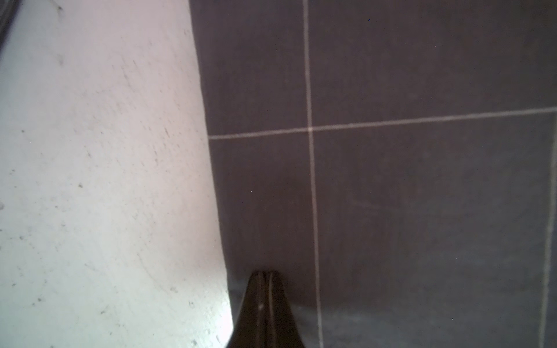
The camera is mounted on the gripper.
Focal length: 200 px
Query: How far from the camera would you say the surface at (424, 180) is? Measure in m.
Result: 0.078 m
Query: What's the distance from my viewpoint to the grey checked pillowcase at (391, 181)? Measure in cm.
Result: 8.0 cm
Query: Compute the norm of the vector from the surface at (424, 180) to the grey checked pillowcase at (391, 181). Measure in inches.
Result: 0.5 in
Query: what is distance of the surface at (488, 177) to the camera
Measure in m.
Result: 0.075 m
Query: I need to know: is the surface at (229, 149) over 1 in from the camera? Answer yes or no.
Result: yes
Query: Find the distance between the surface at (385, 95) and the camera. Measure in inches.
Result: 3.0 in
